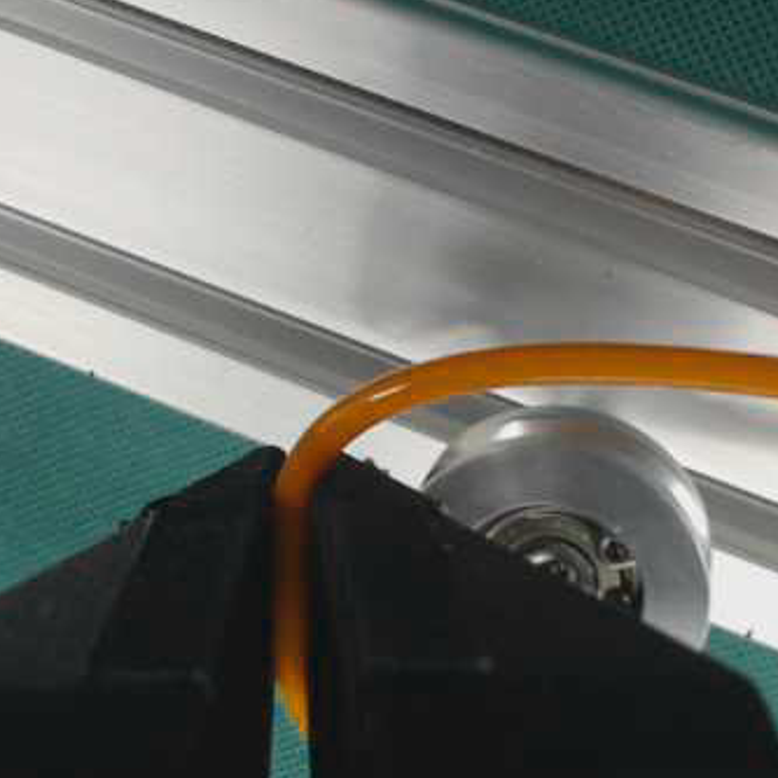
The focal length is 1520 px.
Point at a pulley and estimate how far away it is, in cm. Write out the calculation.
Position in the image: (568, 512)
Endpoints: (462, 432), (710, 562)
Size in the image = sqrt((710 - 462)**2 + (562 - 432)**2) = 280 px
Physical size ~ 2.7 cm
Distance from the camera = focal length * physical size / size in the image = 1520 * 2.7 / 280 = 14.7 cm
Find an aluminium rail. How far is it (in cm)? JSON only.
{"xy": [139, 141], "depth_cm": 17.8}
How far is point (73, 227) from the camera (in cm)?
18.4
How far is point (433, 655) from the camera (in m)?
0.090
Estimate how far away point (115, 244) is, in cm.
18.3
